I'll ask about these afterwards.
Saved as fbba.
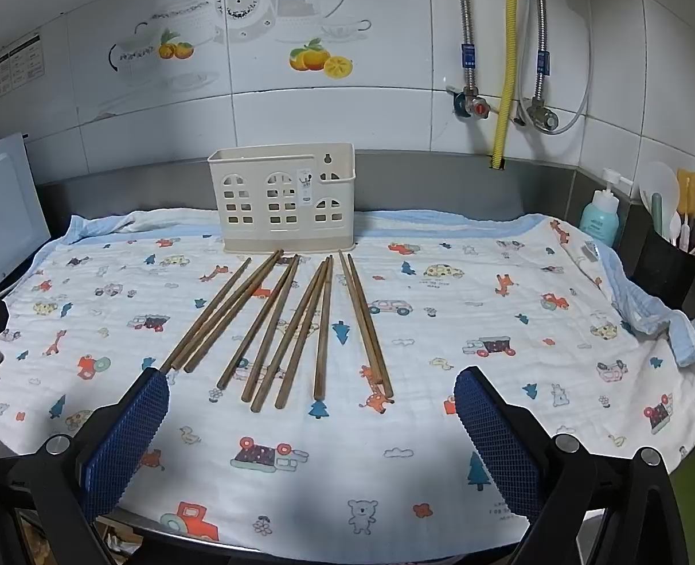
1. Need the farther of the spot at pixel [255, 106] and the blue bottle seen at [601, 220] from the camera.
the spot at pixel [255, 106]
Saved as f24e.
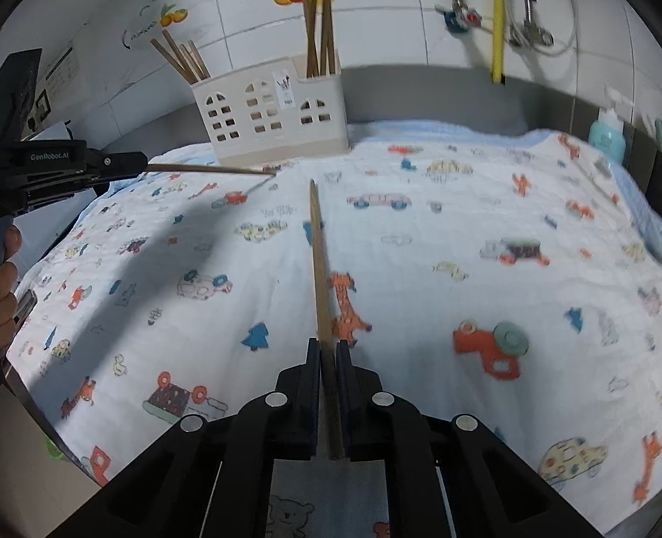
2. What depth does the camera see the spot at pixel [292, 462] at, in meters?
0.095 m
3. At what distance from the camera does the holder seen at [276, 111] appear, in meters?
0.292 m
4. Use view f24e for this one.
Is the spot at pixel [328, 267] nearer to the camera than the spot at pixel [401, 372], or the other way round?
the spot at pixel [401, 372]
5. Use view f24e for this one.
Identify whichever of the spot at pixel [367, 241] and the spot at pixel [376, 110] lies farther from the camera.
the spot at pixel [376, 110]
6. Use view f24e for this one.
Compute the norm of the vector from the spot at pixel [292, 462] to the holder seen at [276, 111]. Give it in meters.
0.345 m
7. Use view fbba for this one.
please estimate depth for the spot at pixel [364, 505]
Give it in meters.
0.212 m
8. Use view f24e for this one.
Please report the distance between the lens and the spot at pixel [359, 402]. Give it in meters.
0.078 m
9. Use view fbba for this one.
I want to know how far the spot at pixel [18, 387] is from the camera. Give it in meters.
0.251 m
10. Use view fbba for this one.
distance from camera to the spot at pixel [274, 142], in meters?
0.555 m
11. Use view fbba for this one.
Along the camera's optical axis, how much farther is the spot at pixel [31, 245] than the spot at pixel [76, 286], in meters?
0.065 m
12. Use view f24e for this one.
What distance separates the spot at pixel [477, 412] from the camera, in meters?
0.098 m
